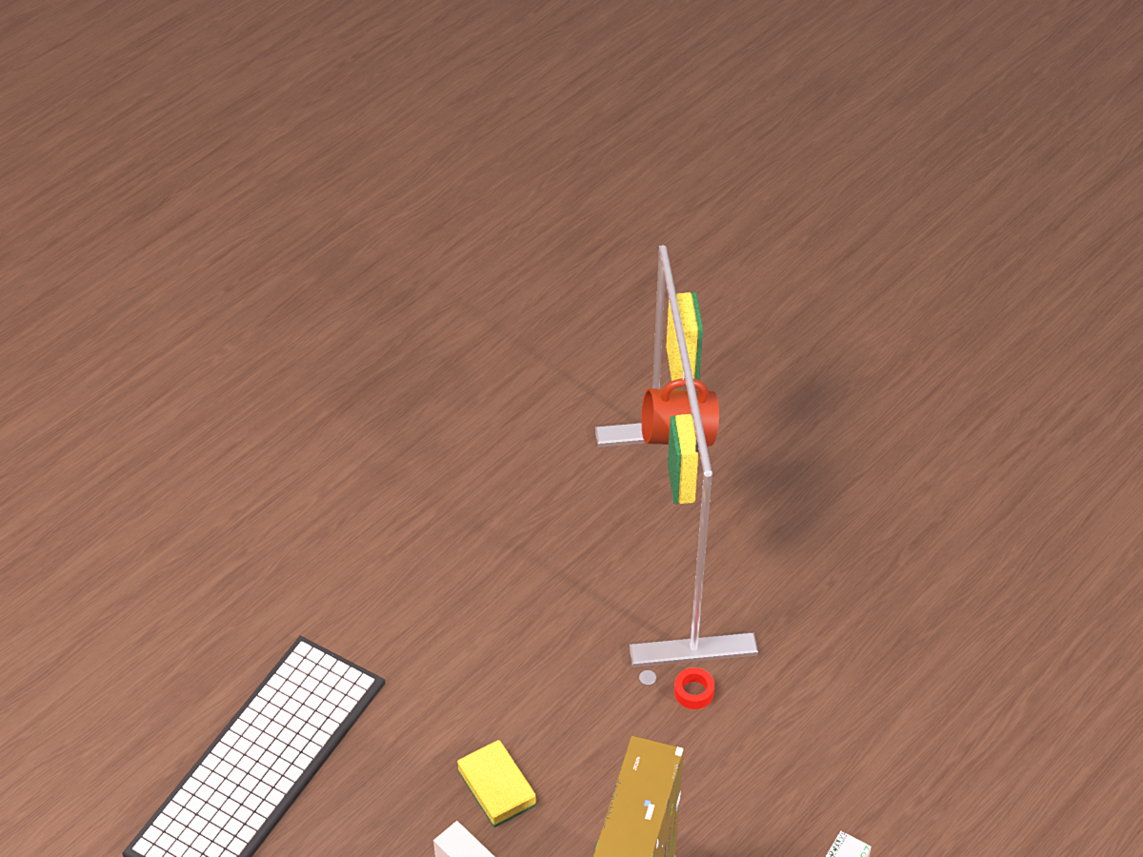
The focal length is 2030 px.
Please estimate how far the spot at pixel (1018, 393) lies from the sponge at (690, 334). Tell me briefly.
Approximately 0.63 meters.
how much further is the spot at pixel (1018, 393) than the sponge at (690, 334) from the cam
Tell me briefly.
0.40 meters farther.
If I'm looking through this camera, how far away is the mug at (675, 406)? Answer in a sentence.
It's 2.47 meters away.
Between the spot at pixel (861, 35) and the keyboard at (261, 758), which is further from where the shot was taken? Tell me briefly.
the spot at pixel (861, 35)
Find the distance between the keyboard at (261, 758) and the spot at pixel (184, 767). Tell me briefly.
0.10 meters or so.
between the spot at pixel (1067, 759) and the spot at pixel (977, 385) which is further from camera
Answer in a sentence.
My answer is the spot at pixel (977, 385).
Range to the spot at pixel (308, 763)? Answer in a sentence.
That's 2.46 meters.
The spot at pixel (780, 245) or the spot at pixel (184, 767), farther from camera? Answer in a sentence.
My answer is the spot at pixel (780, 245).
